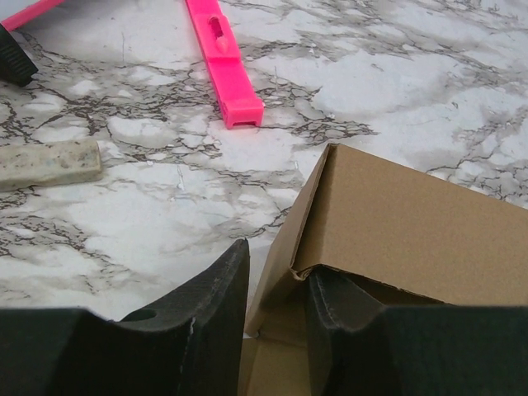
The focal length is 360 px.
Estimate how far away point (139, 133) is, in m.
0.215
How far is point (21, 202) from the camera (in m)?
0.175
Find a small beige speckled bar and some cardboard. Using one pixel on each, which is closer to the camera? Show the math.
Small beige speckled bar: pixel (12, 168), depth ≈ 17.0 cm
Cardboard: pixel (384, 223), depth ≈ 11.4 cm
Comparison: 11.4 < 17.0
Closer to the camera: cardboard
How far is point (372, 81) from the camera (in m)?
0.307
